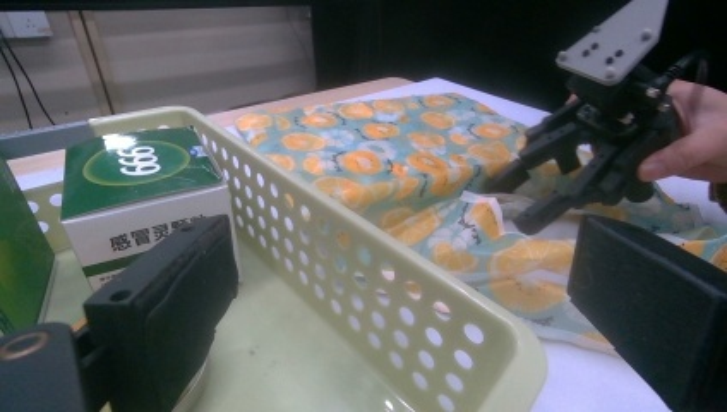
[INFO] distance camera to the basket wall at pixel [343, 249]: 18.6cm.
[INFO] distance camera to point [297, 55]: 176.3cm.
[INFO] distance camera to point [163, 62]: 140.0cm.
[INFO] distance camera to point [460, 373]: 15.2cm.
